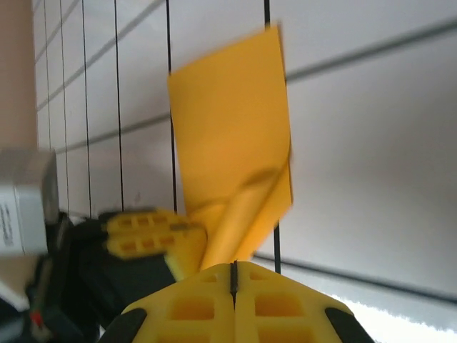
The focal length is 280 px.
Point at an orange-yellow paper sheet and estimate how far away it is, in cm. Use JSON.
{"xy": [229, 96], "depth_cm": 18.2}
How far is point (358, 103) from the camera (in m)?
0.12
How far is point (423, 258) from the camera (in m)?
0.11
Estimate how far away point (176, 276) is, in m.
0.17
